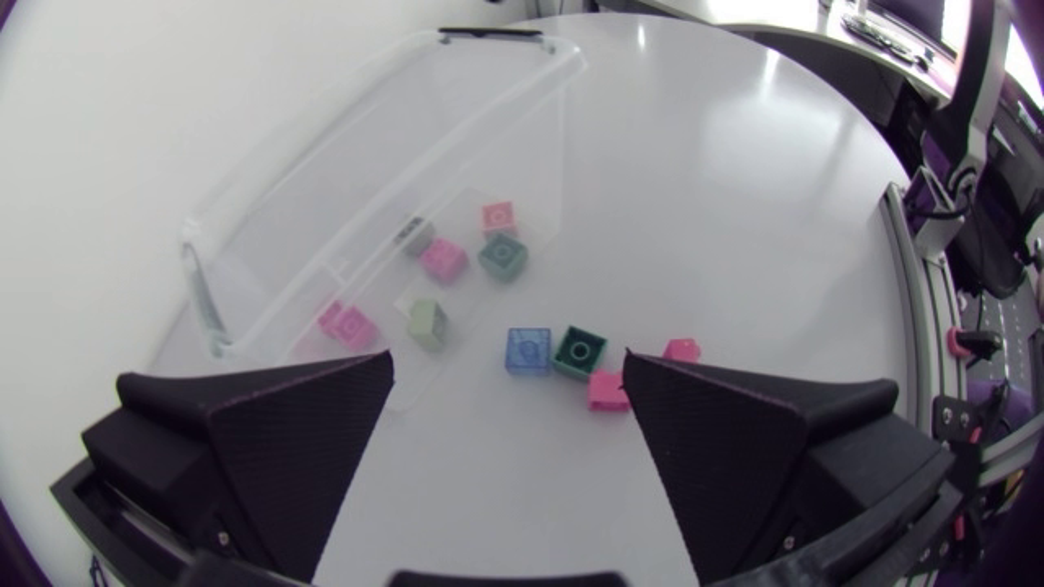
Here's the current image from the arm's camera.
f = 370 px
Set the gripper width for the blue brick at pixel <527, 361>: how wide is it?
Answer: about 3.2 cm
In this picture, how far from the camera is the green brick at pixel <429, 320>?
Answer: about 24.1 cm
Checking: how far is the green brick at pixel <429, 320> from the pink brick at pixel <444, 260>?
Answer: about 4.5 cm
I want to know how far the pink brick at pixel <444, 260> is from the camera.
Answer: about 22.4 cm
